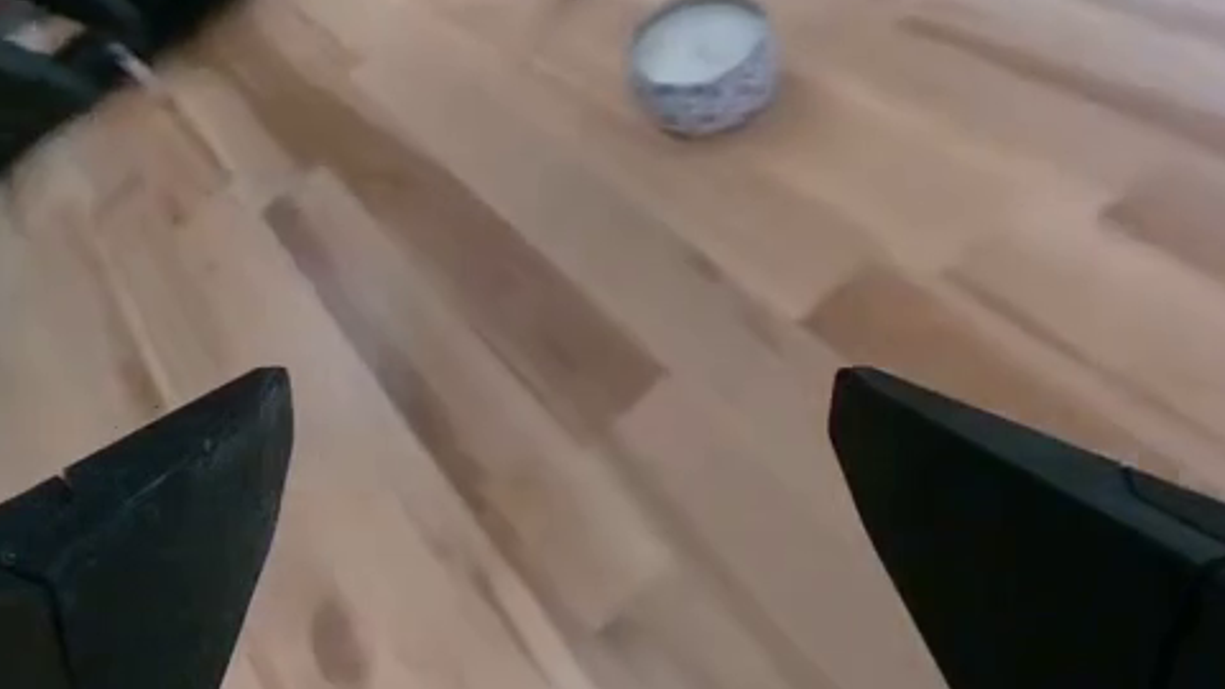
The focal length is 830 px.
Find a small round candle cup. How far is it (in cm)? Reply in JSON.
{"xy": [703, 47], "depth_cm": 34.4}
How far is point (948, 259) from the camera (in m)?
0.287
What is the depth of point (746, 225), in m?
0.326
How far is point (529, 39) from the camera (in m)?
0.441
